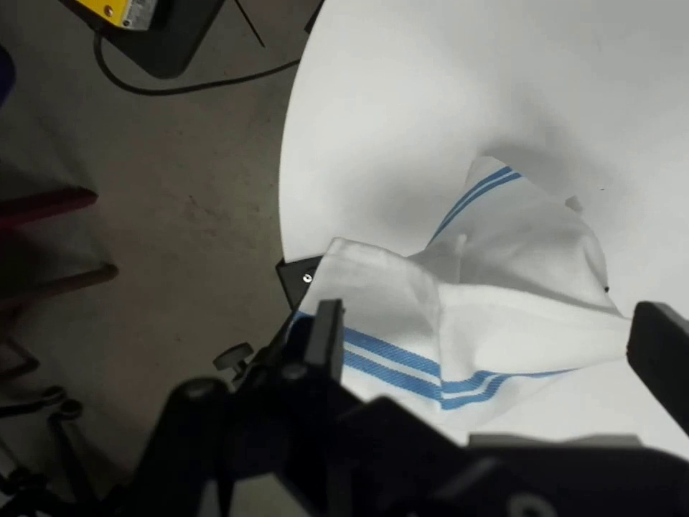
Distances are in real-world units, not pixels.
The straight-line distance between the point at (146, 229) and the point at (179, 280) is 0.19 m.
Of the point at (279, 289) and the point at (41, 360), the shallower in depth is the point at (279, 289).
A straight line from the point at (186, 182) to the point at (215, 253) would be 0.23 m long.
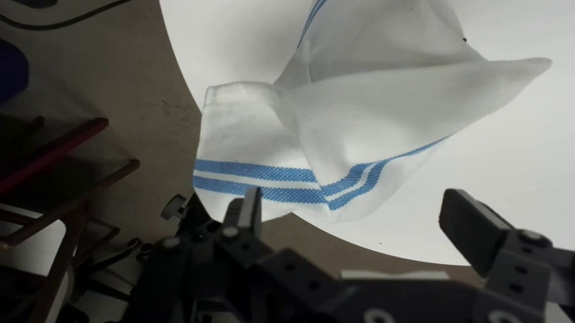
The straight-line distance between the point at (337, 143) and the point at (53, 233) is 1.52 m.
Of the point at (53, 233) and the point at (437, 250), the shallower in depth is the point at (437, 250).
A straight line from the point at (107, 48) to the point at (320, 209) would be 1.46 m long.
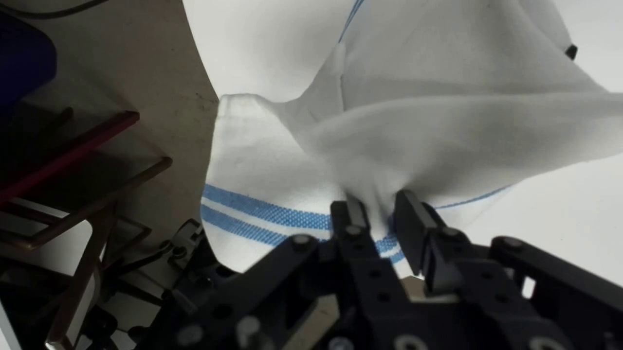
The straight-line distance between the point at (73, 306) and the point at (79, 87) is 0.92 m.
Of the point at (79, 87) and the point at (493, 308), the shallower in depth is the point at (493, 308).
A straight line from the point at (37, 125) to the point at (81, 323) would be 1.03 m long.
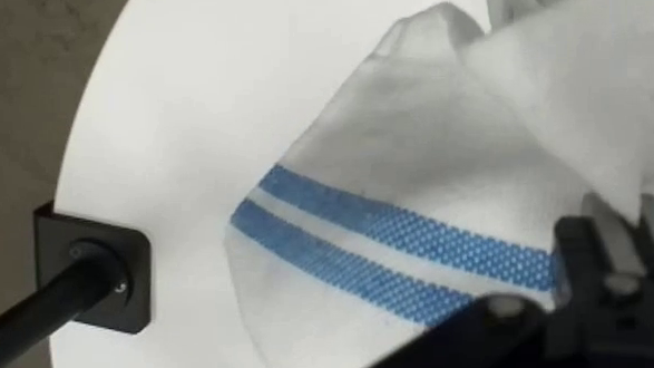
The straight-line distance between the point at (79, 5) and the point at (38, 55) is 0.14 m.
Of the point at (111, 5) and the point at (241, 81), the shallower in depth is the point at (241, 81).
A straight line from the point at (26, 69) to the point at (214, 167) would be 1.21 m long.
